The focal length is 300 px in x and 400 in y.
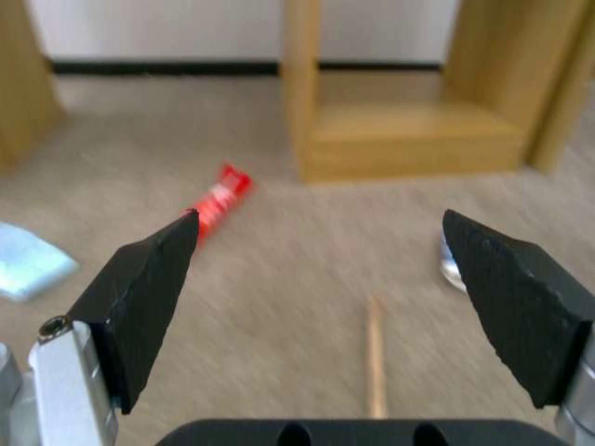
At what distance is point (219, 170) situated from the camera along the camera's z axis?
71.1 centimetres

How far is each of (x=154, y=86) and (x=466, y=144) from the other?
100.7 cm

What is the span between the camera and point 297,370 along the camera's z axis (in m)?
0.395

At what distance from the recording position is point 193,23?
1.084m

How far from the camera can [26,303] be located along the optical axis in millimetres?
442

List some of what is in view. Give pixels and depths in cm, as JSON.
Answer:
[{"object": "pale blue scrap", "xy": [28, 262], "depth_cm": 47.2}, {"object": "wooden stick", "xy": [375, 352], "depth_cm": 39.9}, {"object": "red wrapper", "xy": [220, 197], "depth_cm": 59.5}]

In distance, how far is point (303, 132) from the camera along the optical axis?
2.077ft

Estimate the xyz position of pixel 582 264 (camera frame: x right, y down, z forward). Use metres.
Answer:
(0.538, 0.059, 0.553)

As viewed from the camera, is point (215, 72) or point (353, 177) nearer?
point (353, 177)

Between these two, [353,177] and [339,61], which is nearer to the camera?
[353,177]

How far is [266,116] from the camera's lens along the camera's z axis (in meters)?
0.935

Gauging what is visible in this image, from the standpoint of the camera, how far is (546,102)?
736 millimetres

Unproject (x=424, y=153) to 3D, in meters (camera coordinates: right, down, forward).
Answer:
(0.302, -0.123, 0.703)

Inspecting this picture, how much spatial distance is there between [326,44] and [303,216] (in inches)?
30.16

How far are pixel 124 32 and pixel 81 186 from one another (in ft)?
2.069

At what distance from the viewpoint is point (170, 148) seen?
0.767 m

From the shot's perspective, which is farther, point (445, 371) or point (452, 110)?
point (452, 110)

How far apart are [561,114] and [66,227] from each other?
1106 millimetres
